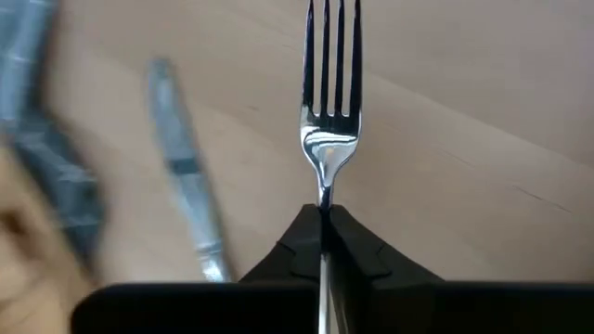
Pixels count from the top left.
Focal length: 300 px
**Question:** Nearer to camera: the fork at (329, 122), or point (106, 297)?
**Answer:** Point (106, 297).

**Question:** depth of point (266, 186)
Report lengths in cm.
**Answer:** 15 centimeters.

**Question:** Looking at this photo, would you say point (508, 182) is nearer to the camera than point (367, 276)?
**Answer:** No.

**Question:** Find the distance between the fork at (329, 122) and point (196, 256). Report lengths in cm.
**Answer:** 11 centimeters.

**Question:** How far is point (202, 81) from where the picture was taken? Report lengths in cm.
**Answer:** 15 centimeters.

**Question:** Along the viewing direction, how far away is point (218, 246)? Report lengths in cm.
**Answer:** 16 centimeters.

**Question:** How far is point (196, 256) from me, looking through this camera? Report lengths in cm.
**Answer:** 16 centimeters.

